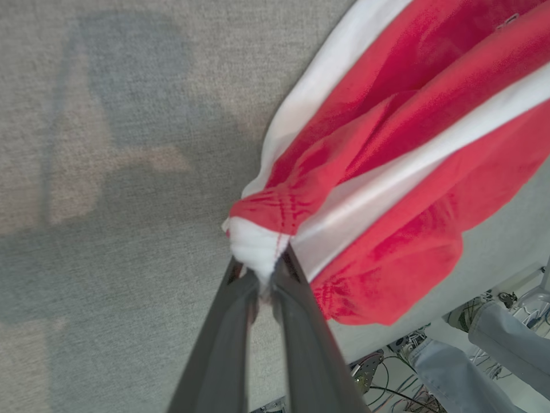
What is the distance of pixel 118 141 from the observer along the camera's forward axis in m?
0.118

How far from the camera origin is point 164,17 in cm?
11.5

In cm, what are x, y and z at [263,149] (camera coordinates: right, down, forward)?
(-0.6, -3.0, 15.0)

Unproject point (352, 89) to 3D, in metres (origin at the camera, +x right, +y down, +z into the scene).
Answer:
(0.041, -0.062, 0.151)

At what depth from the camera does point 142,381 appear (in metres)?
0.161

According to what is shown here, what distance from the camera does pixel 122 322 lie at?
14.2 cm

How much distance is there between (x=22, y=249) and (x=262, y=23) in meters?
0.145

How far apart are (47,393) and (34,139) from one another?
0.419ft

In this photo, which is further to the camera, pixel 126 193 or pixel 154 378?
pixel 154 378

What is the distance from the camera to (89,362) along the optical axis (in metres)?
0.140

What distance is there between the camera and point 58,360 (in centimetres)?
13.1

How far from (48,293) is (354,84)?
180 millimetres

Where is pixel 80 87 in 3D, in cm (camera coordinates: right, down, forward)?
(-7.5, -4.6, 10.7)

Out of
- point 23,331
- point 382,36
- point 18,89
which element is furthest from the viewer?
point 382,36

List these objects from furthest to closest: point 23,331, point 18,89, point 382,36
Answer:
point 382,36
point 23,331
point 18,89

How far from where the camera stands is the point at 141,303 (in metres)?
0.144

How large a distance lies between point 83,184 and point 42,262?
3.8 cm

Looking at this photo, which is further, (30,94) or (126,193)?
(126,193)

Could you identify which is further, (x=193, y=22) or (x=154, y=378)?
(x=154, y=378)

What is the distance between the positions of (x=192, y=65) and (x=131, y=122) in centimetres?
3.6

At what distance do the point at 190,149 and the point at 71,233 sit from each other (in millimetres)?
63

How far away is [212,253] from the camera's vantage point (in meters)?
0.155

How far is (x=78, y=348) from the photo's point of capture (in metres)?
0.134
